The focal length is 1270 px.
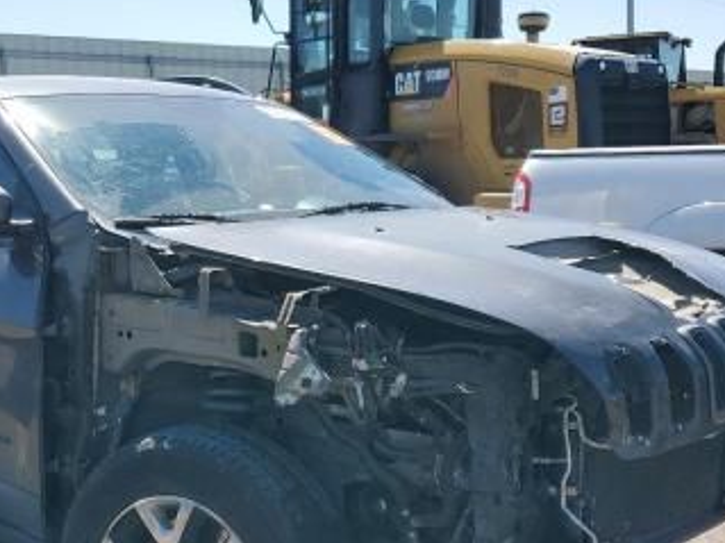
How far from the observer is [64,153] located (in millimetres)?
4123

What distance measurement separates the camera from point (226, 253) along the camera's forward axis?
3543 mm

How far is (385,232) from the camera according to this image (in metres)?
3.91

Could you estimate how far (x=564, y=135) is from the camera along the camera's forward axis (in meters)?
11.2

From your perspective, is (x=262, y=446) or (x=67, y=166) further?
(x=67, y=166)

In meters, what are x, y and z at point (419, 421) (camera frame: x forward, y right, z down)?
(3.35, 0.15, 0.39)

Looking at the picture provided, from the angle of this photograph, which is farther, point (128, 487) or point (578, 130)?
point (578, 130)

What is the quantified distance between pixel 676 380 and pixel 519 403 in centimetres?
45

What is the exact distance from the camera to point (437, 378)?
3.25 m

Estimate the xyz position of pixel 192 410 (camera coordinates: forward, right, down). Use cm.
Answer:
(376, -51, 41)

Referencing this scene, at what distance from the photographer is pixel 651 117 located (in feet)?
39.2

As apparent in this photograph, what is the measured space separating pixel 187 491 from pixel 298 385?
47 cm

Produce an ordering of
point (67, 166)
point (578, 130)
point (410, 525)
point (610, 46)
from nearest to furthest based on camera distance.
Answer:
1. point (410, 525)
2. point (67, 166)
3. point (578, 130)
4. point (610, 46)

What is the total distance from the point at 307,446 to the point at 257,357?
1.05 feet

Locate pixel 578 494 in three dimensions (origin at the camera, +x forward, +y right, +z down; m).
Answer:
(3.31, 0.56, 0.58)

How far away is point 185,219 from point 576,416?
4.63ft

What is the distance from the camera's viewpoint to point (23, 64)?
2749cm

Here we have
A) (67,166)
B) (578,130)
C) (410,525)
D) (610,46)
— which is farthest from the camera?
(610,46)

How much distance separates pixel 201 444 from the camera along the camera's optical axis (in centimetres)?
342

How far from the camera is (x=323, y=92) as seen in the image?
39.8 ft

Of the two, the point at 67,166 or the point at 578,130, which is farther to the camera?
the point at 578,130

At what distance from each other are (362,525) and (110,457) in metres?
0.76

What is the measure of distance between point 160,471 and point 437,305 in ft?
2.96
